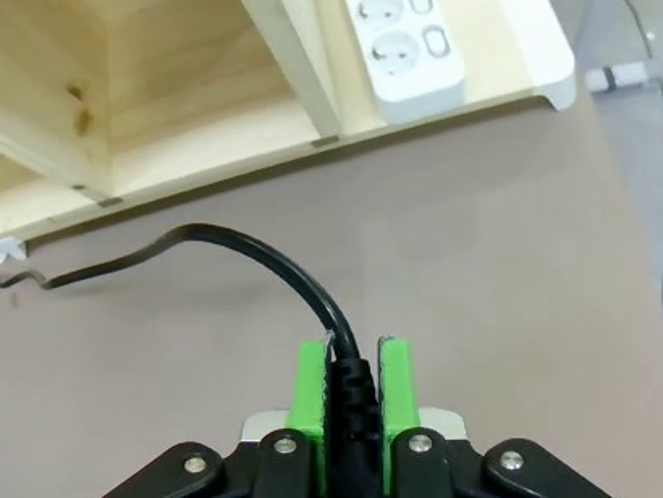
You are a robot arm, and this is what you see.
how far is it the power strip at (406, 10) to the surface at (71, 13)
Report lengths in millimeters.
284 mm.
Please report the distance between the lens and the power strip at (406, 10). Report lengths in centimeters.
42.6 cm.
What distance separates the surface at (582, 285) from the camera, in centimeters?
44.3 cm.
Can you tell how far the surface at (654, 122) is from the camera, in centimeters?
132.8 cm.
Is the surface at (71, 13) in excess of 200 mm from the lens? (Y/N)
Y.
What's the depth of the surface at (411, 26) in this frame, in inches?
16.6 in.
